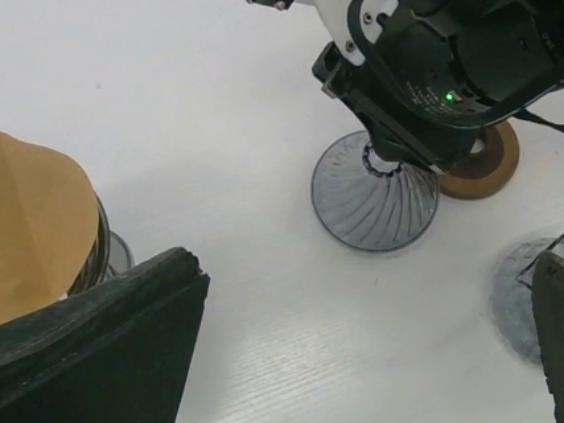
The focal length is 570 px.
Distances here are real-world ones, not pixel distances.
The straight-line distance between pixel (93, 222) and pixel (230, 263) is 22.4cm.
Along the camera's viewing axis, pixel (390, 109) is 30.4cm out.
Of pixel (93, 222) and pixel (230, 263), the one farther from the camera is pixel (230, 263).
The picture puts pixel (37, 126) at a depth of 54.5cm.
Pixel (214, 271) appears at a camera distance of 48.5cm.
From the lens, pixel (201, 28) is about 57.9cm away.
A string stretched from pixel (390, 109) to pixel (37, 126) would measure 36.3cm.
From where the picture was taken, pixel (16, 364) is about 8.4cm away.
